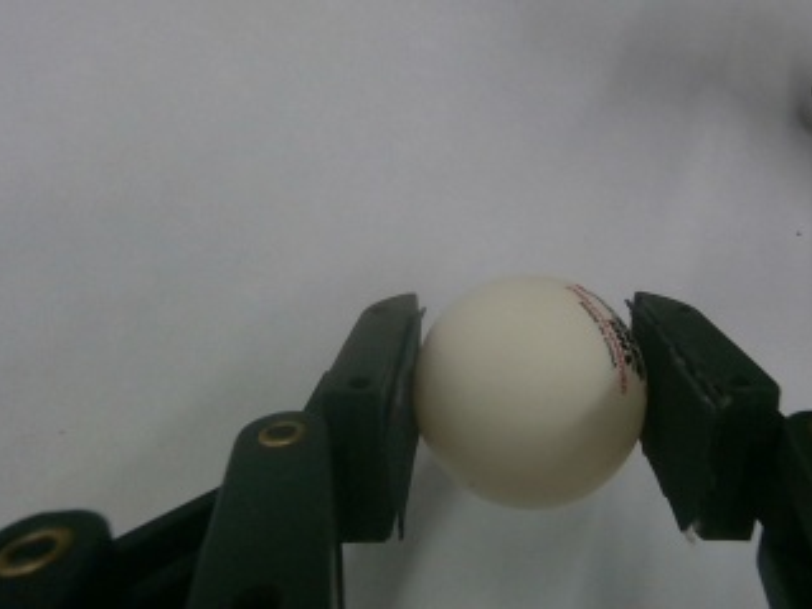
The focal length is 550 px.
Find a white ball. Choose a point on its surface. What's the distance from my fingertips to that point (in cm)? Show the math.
Where the fingertips would meet: at (519, 341), depth ≈ 11.4 cm
White ball: at (529, 399), depth ≈ 6.9 cm
Ahead = object depth - fingertip depth = 6.9 - 11.4 = -4.5 cm
Right of the fingertips ≈ -0.2 cm
Down from the fingertips ≈ 0.4 cm
Distance = sqrt(ahead^2 + right^2 + down^2) = sqrt((-4.5)^2 + (-0.2)^2 + 0.4^2) = 4.5 cm
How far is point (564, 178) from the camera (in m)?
0.192
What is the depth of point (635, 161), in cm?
20.7
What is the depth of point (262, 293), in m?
0.141
